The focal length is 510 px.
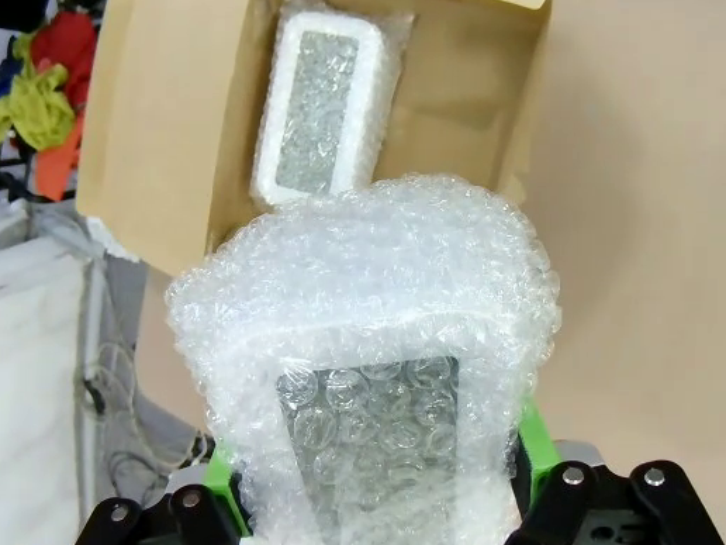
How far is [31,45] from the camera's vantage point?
1.173 m

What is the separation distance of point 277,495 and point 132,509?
37 mm

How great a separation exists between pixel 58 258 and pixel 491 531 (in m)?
1.765

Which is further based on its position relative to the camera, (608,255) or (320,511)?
(608,255)

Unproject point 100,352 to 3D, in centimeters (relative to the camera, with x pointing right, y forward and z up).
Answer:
(-96.8, 170.5, -29.7)

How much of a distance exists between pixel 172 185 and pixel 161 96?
6.9 centimetres

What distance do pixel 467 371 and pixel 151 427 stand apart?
188.8 centimetres

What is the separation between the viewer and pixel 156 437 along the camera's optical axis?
172.6 centimetres

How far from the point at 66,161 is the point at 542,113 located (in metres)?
1.431

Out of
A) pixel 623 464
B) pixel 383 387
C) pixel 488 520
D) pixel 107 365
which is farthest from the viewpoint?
pixel 107 365

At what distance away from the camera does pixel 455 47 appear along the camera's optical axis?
0.346 meters

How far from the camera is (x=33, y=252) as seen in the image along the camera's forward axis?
148.8 cm

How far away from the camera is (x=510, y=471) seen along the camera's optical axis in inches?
4.74

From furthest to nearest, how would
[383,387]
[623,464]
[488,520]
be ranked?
[623,464] → [488,520] → [383,387]

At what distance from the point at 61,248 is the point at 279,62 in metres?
1.613

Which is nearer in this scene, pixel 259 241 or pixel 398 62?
pixel 259 241

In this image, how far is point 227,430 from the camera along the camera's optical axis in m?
0.108

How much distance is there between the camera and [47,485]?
163.1cm

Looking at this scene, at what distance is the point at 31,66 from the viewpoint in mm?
1183

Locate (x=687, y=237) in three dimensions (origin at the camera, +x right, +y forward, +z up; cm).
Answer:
(24.8, 33.6, 2.6)

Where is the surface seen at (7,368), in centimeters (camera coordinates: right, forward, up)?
(-110.8, 130.8, -30.1)

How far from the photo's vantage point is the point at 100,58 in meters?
0.385

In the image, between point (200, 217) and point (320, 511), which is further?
point (200, 217)
